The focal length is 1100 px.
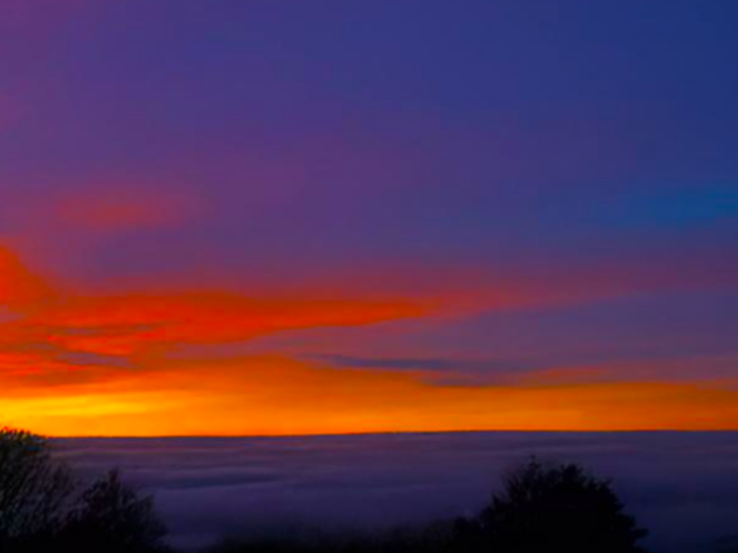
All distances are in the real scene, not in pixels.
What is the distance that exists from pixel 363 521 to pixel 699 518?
74.7 feet

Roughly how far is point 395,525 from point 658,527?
51.9 feet

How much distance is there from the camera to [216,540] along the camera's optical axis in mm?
56593

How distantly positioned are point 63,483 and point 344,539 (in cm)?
1638

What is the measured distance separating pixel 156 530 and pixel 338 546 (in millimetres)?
12889

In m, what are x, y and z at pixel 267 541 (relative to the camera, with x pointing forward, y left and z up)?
(56.60, 5.22, -13.68)

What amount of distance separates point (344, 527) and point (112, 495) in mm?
13864

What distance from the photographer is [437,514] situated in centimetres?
7316

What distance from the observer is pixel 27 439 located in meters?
61.5

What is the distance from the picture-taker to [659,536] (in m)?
65.9

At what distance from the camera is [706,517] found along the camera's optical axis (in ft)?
248

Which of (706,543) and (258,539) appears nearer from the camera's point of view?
(258,539)

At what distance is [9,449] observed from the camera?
198ft

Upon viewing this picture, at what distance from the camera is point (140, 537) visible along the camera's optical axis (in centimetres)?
6126

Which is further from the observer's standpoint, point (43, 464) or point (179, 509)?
point (179, 509)

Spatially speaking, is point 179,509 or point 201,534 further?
point 179,509

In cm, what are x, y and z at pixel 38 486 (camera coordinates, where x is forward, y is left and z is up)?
(6077, 1840, -1170)

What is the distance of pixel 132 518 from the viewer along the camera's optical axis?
63384mm

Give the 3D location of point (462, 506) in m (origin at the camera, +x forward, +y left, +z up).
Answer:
(73.97, -6.27, -15.41)

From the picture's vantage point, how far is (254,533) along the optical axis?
59750mm

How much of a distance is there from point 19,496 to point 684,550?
123ft
